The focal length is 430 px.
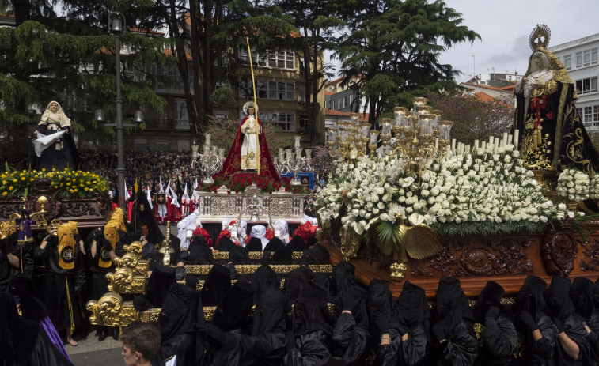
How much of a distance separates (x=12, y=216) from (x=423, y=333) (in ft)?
19.6

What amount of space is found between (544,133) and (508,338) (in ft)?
11.9

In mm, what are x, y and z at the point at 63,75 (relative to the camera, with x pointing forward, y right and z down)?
(23984, -13138, -5996)

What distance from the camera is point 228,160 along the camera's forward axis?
50.4ft

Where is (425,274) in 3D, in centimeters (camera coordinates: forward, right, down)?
(457, 134, 97)

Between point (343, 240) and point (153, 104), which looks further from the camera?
point (153, 104)

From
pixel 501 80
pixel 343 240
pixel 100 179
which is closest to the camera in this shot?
pixel 343 240

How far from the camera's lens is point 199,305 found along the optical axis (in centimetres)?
400

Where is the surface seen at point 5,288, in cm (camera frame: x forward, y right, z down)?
(538, -367, 131)

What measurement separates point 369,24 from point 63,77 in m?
20.9

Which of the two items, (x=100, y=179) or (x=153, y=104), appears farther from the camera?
(x=153, y=104)

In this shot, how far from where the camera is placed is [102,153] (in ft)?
95.9

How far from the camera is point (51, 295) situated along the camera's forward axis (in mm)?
6332

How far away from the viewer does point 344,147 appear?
285 inches

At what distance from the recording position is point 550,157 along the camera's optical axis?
6348mm

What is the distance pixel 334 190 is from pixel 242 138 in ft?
32.1

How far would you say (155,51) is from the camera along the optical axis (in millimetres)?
24828

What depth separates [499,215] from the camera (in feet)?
15.4

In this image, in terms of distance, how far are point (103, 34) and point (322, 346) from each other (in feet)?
83.9

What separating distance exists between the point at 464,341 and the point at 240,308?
6.96ft

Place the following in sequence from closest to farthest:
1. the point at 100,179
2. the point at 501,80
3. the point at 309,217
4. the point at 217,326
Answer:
the point at 217,326 < the point at 100,179 < the point at 309,217 < the point at 501,80

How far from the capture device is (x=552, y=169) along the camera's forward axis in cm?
623

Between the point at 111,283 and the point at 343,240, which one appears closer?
the point at 111,283
